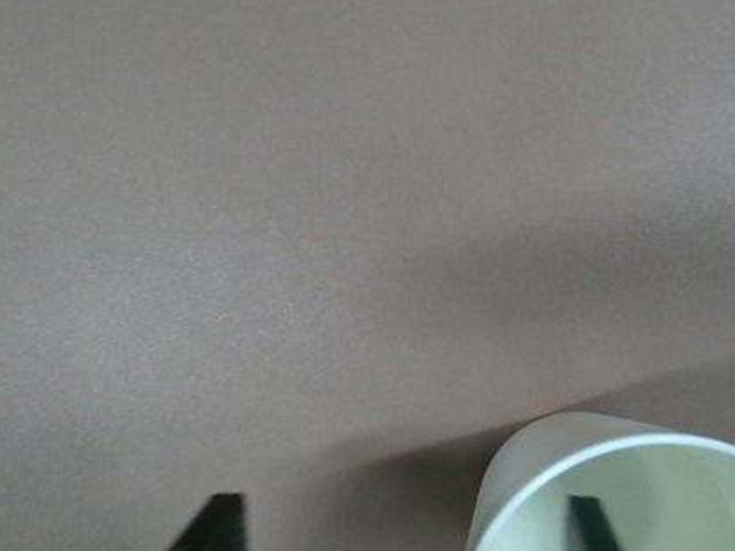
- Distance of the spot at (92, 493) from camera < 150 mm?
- no
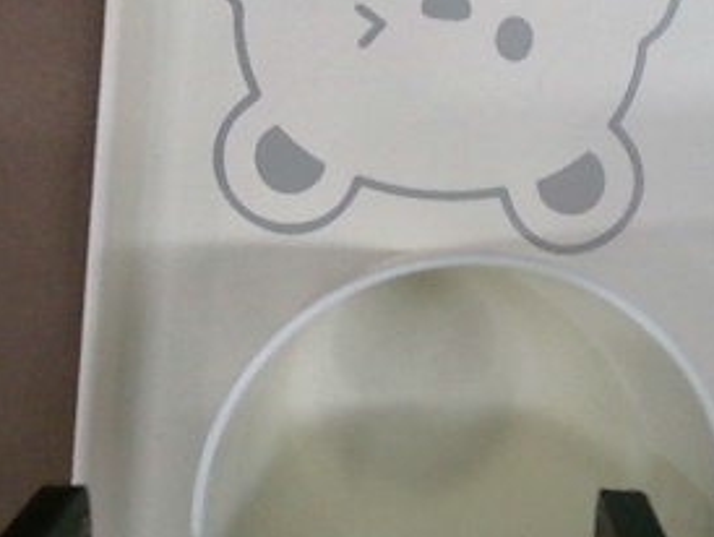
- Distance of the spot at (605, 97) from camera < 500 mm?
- yes
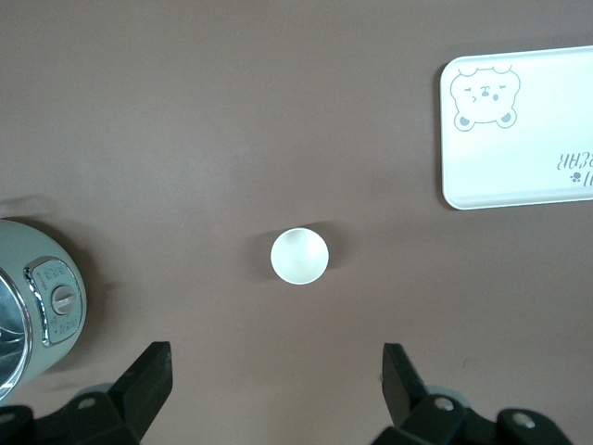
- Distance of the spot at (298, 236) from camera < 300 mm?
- no
